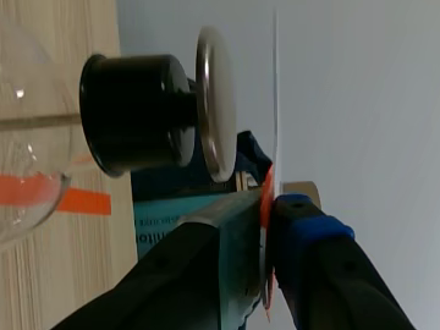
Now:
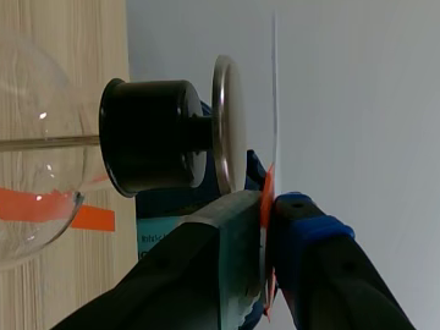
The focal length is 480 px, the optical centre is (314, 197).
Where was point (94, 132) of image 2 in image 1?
[76, 110]
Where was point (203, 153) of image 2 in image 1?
[190, 130]
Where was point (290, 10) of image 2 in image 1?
out of view
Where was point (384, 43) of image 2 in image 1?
[382, 18]
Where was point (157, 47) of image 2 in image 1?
[150, 26]
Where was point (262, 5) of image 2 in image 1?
out of view
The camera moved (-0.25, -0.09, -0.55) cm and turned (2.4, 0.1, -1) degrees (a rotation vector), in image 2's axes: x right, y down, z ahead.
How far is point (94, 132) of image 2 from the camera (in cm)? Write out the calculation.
Same point in image 1: (76, 110)
Lens distortion: small
Without the rotation = (76, 110) rotated by (-2.4, -0.1, 1) degrees = (78, 126)
Shift in x = 78 - 94 = -16 px
Pixels from centre = 78 - 314 = -236 px
Depth = (focal length * move right - pixels from centre * move ahead) / shift = (480 * (-0.25) - (-236) * (-0.55)) / (-16) = (-120 - 129.8) / (-16) = -249.8 / (-16) = 15.6 cm
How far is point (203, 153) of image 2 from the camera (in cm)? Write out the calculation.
Same point in image 1: (190, 130)
Lens distortion: small
Without the rotation = (190, 130) rotated by (-2.4, -0.1, 1) degrees = (191, 148)
Shift in x = 191 - 203 = -12 px
Pixels from centre = 191 - 314 = -123 px
Depth = (focal length * move right - pixels from centre * move ahead) / shift = (480 * (-0.25) - (-123) * (-0.55)) / (-12) = (-120 - 67.65) / (-12) = -187.65 / (-12) = 15.6 cm
